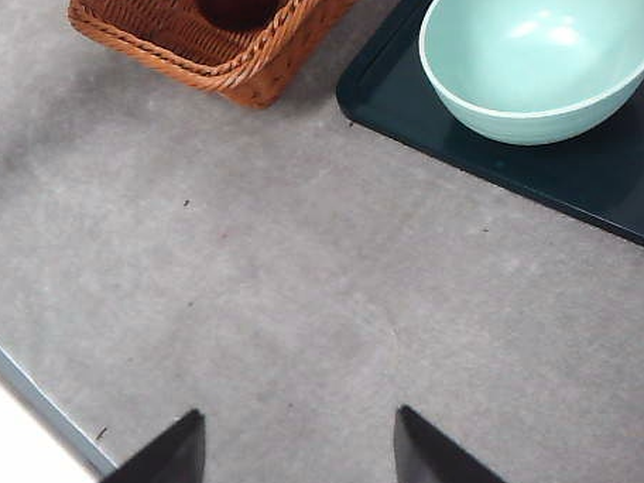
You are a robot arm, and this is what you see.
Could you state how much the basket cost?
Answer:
The photo does not reveal its price.
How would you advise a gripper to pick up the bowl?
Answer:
It should grasp the bowl gently by its rim and keep it level while lifting.
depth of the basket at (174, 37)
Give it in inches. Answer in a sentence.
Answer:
The basket at (174, 37) sits 20.0 in from the camera.
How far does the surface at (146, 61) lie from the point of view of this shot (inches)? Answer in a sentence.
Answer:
The surface at (146, 61) appears at a camera distance of 16.7 in.
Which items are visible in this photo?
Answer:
A pale green bowl on a dark tray and a brown woven basket holding a dark reddish object are visible on a grey surface.
